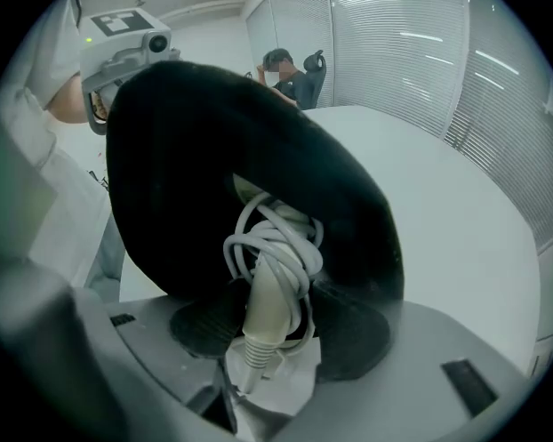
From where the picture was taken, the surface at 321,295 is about 77 millimetres away.
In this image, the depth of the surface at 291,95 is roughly 792 millimetres.
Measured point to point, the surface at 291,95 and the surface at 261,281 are 1213 millimetres apart.
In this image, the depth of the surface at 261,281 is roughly 88 millimetres.
